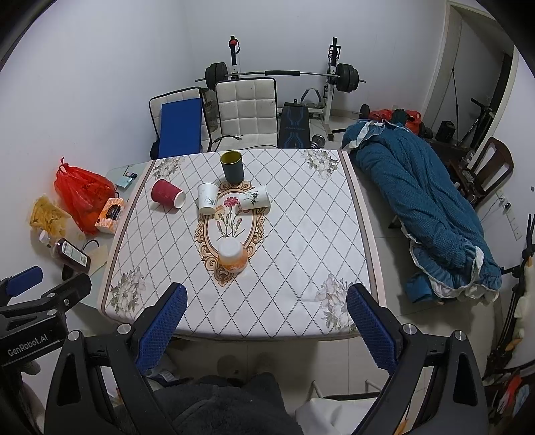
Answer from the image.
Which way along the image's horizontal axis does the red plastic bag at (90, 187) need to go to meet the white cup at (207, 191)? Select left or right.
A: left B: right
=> B
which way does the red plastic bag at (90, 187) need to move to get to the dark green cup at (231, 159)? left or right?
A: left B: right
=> B
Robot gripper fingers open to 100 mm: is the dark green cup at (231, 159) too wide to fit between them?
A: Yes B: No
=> B
